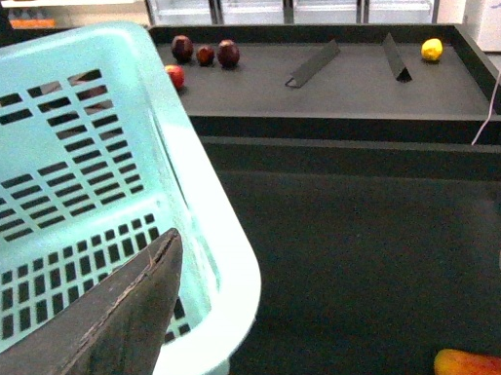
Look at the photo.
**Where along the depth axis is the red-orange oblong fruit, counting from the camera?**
43.6 centimetres

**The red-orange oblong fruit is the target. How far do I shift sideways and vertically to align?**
16.2 centimetres right, 35.5 centimetres down

